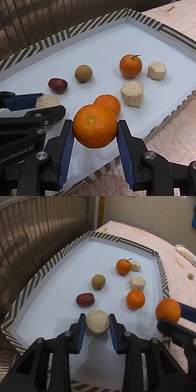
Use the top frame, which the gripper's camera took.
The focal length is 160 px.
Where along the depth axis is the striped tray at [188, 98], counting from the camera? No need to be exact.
0.15 meters
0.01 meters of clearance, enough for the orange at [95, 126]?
No
